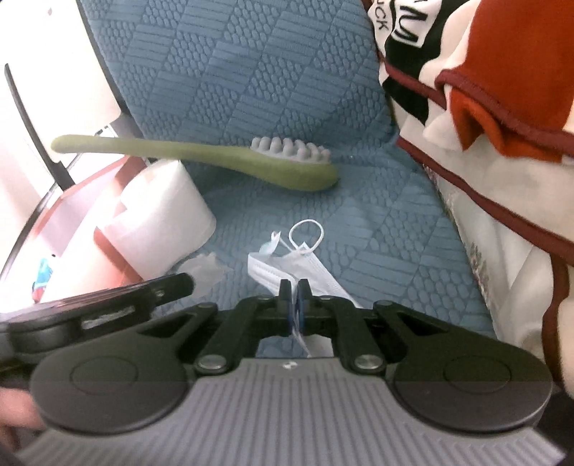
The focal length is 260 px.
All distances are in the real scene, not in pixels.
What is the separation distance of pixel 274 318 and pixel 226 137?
0.326m

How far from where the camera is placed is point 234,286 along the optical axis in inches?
11.04

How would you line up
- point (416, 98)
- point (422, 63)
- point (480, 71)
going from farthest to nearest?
point (416, 98) > point (422, 63) > point (480, 71)

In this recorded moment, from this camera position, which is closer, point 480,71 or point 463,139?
point 480,71

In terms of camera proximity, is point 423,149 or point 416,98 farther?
point 423,149

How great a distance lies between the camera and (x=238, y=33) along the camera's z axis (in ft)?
0.891

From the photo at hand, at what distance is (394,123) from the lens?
13.53 inches

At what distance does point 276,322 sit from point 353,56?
32.4 cm

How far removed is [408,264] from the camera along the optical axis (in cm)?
23.2

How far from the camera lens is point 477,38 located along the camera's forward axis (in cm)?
10.5

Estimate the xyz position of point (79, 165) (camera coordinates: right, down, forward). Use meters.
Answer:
(-0.589, -0.151, 0.554)

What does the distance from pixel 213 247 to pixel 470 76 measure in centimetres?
32.7

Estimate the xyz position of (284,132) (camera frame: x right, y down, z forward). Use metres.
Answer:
(-0.010, -0.122, 0.359)

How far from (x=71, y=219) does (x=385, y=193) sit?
0.654m

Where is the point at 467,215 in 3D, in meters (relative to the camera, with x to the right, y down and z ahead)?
(0.165, -0.004, 0.210)

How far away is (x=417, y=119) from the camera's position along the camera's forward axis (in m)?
0.243

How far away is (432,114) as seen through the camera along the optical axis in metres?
0.207

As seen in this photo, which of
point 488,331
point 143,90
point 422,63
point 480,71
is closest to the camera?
point 480,71

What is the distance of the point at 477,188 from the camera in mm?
176

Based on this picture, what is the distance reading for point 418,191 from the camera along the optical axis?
0.935 ft

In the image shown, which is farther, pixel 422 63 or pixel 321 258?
pixel 321 258

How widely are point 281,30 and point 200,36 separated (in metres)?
0.105

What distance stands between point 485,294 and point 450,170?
124 millimetres
